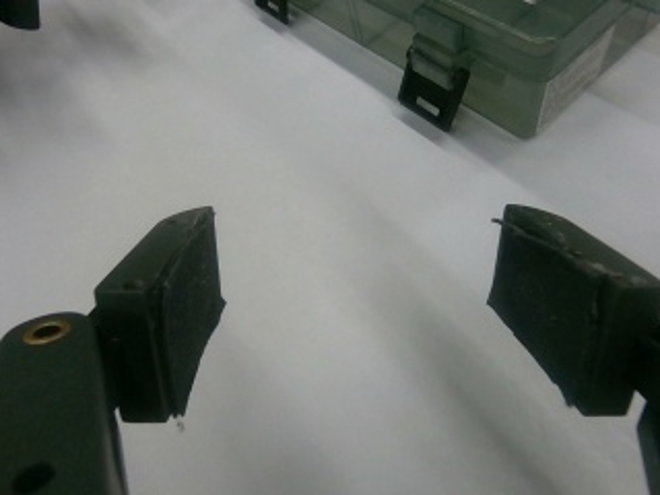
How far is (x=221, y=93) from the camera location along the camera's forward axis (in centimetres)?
23.1

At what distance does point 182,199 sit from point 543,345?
0.542ft

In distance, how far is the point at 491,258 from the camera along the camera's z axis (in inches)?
6.06

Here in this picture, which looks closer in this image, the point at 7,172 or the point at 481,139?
the point at 481,139

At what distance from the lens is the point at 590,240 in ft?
0.27

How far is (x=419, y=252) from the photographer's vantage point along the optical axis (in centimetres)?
16.2

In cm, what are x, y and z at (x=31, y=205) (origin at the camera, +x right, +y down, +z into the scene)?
(-15.5, -2.2, 22.9)

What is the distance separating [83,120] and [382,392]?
22.5 cm

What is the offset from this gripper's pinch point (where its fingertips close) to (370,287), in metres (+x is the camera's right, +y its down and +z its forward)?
(0.007, 0.008, 0.048)

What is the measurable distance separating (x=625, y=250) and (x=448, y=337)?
0.06 metres

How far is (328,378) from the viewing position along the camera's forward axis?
149 millimetres

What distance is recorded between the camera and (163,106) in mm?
239

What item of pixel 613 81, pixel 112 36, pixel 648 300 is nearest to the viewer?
pixel 648 300

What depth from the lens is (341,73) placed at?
0.708 ft

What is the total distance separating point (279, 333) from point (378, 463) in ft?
0.18

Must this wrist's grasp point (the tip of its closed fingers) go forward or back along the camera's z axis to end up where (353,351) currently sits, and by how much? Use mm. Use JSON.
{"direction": "forward", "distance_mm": 39}

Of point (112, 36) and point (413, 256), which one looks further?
point (112, 36)

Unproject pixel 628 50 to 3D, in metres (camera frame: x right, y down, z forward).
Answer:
(0.118, -0.078, 0.177)

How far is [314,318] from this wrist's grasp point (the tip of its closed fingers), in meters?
0.05

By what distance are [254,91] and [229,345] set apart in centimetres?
13.0

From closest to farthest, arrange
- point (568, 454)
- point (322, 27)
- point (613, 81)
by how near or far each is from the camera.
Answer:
point (568, 454), point (613, 81), point (322, 27)

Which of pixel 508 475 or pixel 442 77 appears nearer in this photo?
pixel 508 475

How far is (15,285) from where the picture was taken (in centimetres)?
20.6

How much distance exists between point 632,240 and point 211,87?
202 millimetres

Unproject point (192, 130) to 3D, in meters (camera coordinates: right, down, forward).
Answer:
(-0.069, -0.059, 0.224)

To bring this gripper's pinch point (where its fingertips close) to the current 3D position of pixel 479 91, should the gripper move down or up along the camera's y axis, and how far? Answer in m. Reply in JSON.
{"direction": "up", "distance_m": 0.065}

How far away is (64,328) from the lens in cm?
6.8
